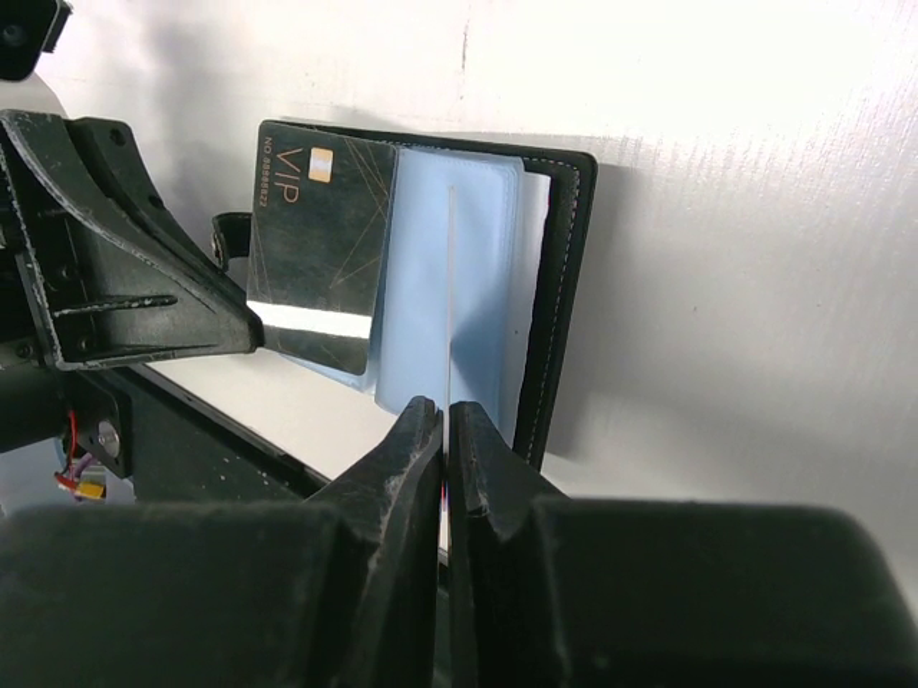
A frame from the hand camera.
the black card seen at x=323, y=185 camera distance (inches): 7.6
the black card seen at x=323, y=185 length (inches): 3.3
